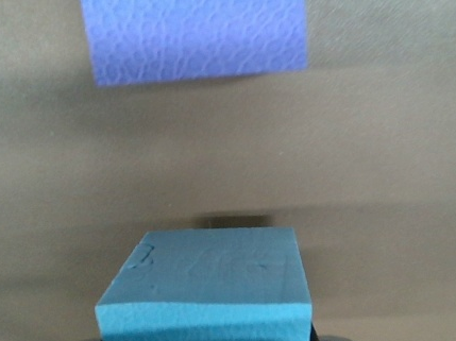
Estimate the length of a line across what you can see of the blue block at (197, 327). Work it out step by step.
Actual span ~ 5.9 cm
Opposite edges: (101, 330), (311, 325)
Apparent span = sqrt((311 - 101)**2 + (330 - 325)**2) = 210 px
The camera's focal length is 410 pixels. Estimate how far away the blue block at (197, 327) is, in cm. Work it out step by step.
Distance = focal length * actual span / apparent span = 410 * 5.9 / 210 = 11.5 cm
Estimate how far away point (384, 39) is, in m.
0.164
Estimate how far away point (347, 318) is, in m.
0.200
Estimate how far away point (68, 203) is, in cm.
18.7
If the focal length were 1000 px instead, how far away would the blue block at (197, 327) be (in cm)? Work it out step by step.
Distance = focal length * actual span / apparent span = 1000 * 5.9 / 210 = 28.1 cm
